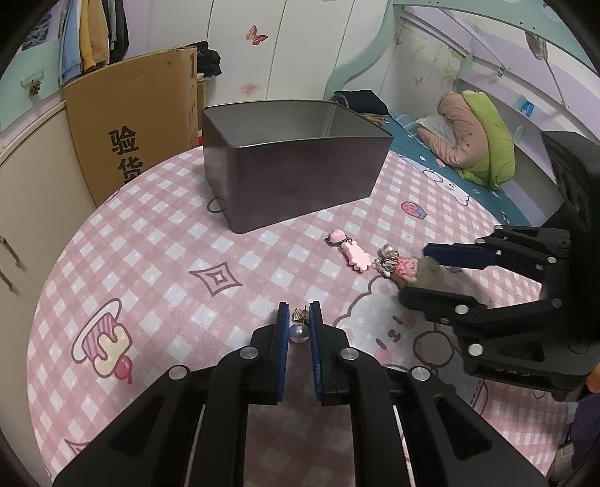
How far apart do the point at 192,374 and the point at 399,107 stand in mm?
1995

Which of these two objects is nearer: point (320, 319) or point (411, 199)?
point (320, 319)

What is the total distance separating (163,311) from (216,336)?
0.037 m

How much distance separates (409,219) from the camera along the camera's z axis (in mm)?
213

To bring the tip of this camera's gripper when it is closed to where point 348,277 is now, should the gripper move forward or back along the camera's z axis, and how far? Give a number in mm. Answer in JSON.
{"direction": "forward", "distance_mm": 26}

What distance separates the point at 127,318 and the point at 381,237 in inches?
7.81

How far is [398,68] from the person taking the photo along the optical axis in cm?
117.6

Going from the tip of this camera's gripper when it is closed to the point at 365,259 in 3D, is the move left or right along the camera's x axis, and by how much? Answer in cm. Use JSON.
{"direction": "right", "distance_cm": 4.6}

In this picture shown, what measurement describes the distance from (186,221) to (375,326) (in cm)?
15.6

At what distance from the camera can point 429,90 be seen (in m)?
1.344

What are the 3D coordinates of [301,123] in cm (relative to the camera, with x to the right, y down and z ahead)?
(0.0, -13.6, 22.1)

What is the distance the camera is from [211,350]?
110 mm

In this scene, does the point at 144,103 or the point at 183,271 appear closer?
the point at 183,271

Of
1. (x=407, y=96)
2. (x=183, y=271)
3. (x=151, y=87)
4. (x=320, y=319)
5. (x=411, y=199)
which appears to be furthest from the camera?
(x=407, y=96)

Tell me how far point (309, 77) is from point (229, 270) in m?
1.513

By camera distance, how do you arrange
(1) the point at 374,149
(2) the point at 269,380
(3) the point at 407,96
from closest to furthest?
(2) the point at 269,380
(1) the point at 374,149
(3) the point at 407,96

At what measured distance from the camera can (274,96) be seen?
122.2cm

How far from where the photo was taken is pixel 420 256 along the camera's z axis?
0.599ft

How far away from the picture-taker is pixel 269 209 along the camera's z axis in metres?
0.161

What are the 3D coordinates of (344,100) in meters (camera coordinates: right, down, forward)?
(0.249, -0.878, 1.135)

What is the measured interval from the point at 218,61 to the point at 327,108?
44.09 inches

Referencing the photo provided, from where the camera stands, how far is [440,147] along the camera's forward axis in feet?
3.818

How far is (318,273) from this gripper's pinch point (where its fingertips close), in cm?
3.3

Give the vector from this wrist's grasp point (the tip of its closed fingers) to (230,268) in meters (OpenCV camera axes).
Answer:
(-0.046, -0.023, 0.014)

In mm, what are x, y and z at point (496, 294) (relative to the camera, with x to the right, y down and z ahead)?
(197, 44, 170)

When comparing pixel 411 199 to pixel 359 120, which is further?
pixel 411 199

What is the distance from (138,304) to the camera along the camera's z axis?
0.115 meters
